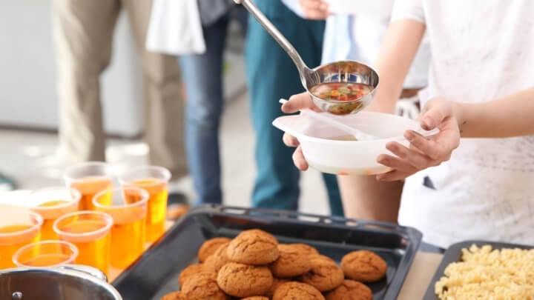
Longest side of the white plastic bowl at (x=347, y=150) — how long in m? 0.17 meters
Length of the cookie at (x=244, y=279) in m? 0.06 meters
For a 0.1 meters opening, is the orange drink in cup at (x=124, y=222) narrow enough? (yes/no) yes
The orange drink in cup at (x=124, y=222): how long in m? 0.10 meters
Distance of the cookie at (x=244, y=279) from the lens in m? 1.21 meters
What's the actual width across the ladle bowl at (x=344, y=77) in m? 0.09 meters
